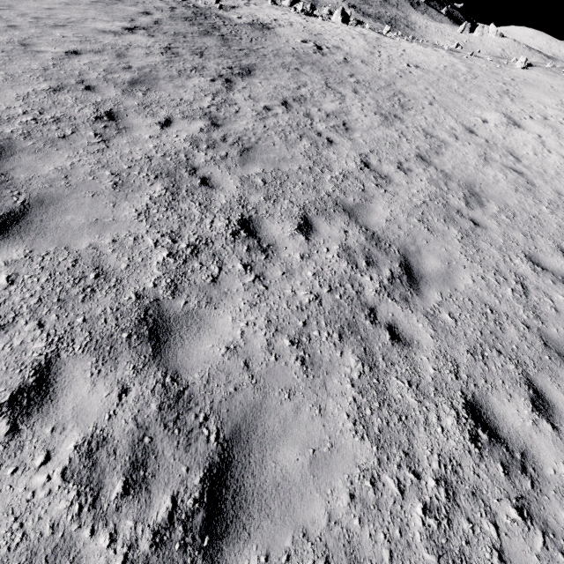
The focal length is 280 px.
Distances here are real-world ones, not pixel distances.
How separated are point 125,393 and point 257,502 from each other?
1590 mm

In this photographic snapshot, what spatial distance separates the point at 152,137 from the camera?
574cm

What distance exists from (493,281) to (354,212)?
2799mm

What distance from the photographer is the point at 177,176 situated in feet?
16.7

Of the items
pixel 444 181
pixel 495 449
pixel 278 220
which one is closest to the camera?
pixel 495 449

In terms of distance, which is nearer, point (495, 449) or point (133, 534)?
point (133, 534)

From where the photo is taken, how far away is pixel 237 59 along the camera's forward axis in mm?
10625

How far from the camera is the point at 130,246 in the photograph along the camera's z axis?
3.89 meters

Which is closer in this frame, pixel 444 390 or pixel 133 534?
pixel 133 534

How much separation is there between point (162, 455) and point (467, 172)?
31.2 ft

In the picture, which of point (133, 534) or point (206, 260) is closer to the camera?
point (133, 534)

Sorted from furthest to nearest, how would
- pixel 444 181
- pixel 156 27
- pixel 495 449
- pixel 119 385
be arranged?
pixel 156 27
pixel 444 181
pixel 495 449
pixel 119 385

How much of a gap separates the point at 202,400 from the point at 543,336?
206 inches

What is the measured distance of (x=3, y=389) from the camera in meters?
2.56

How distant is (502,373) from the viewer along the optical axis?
388 cm

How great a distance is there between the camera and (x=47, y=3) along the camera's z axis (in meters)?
9.95

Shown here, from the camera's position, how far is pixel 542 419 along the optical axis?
357cm

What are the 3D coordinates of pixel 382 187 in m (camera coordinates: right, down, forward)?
(2.32, -2.18, 6.48)

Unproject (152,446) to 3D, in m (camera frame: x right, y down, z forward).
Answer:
(-1.17, 1.48, 2.54)

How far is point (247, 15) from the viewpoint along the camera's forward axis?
17.9m

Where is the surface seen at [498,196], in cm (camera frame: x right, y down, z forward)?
(562, -223, 732)

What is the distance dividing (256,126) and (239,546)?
7.82 meters

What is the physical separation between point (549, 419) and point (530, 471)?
2.80ft
